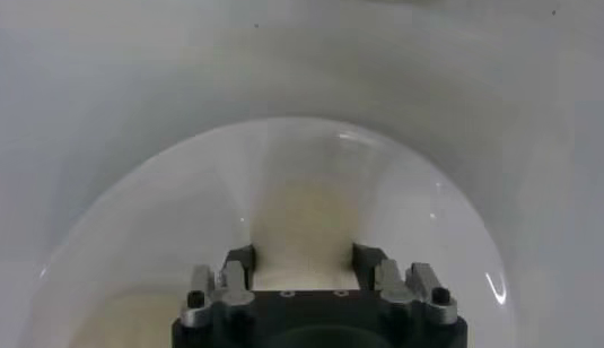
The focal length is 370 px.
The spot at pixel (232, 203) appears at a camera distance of 0.228 m.
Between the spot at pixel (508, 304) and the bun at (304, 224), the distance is 0.156 m.
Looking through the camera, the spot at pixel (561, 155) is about 0.293 m away.
